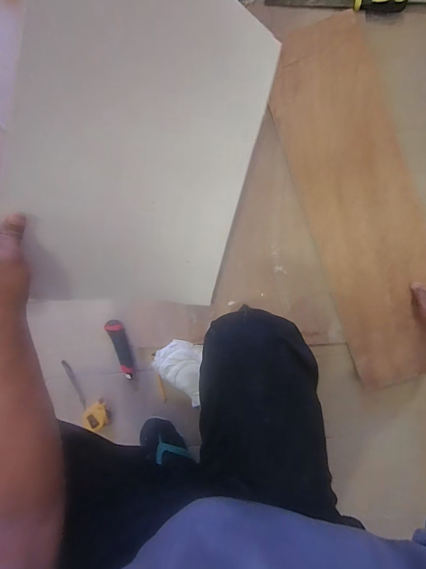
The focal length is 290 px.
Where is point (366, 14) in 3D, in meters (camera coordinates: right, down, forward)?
(0.345, -0.605, 0.629)

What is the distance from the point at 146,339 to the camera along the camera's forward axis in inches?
27.24

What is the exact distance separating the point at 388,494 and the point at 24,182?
89.6cm

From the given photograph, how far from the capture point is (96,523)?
352mm

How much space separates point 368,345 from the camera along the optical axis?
64.8 centimetres

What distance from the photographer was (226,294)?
68.1 centimetres

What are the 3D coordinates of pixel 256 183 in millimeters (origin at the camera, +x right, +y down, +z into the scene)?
(102, -234, 659)

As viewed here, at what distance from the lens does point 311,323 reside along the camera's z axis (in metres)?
0.68

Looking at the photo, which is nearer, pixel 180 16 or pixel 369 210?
pixel 180 16

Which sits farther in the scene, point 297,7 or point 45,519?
point 297,7

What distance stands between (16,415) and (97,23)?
0.48 meters

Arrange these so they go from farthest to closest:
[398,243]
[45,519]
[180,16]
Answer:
[398,243] > [180,16] > [45,519]

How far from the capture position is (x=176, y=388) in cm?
69.4

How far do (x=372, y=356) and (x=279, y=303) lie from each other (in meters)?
0.24

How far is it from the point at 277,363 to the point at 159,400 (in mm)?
470

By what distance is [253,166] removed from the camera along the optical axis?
2.164 ft

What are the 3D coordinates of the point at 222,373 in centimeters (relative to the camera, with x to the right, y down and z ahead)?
(1.3, 11.2, 36.2)

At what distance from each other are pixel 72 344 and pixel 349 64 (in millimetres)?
927

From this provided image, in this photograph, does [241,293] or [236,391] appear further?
[241,293]

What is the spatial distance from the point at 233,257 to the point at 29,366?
1.493 ft

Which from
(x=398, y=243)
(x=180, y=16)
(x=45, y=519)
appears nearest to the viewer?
(x=45, y=519)

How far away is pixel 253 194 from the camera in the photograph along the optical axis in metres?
0.66

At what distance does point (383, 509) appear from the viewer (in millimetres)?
631
